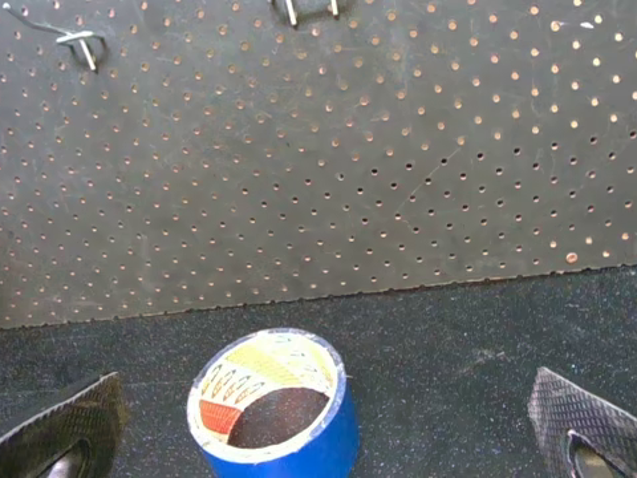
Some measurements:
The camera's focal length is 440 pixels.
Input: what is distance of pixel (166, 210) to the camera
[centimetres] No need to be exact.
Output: I'd estimate 36 centimetres.
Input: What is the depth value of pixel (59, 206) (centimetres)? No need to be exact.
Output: That's 37 centimetres.
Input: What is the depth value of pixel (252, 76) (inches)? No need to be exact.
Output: Roughly 12 inches from the viewpoint.
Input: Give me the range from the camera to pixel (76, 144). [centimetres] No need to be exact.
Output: It's 35 centimetres away.
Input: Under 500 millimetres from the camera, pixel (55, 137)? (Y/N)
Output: Y
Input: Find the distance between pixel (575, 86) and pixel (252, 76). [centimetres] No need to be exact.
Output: Just about 22 centimetres.
